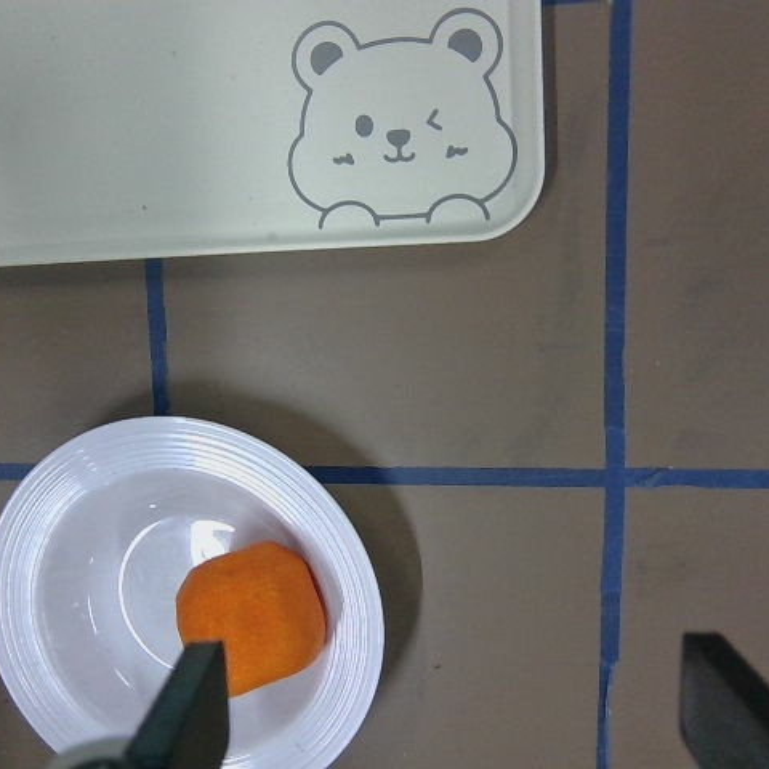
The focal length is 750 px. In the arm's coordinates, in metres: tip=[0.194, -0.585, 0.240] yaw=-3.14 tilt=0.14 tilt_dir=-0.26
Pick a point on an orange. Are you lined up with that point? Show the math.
Orange: at (250, 599)
Going straight down, the gripper lands at: (477, 457)
Gap right in the image ≈ -0.109 m
Gap up in the image ≈ -0.061 m
Image right, in the arm's axes = (cos(yaw), sin(yaw)) = (cos(-3.14), sin(-3.14)) = (-1.000, -0.002)
Image up, in the arm's axes = (-sin(yaw), cos(yaw)) = (0.002, -1.000)
Move = gap right × image right + gap up × image up = -0.109 × (-1.000, -0.002) + (-0.061) × (0.002, -1.000) = (0.109, 0.061) m
Goal = tip + move = (0.194, -0.585) + (0.109, 0.061) = (0.303, -0.524) m
Length of the move = √(0.109² + 0.061²) = 0.125 m
Lined up (within 0.02 m)? 0.125 ≥ 0.02, so no
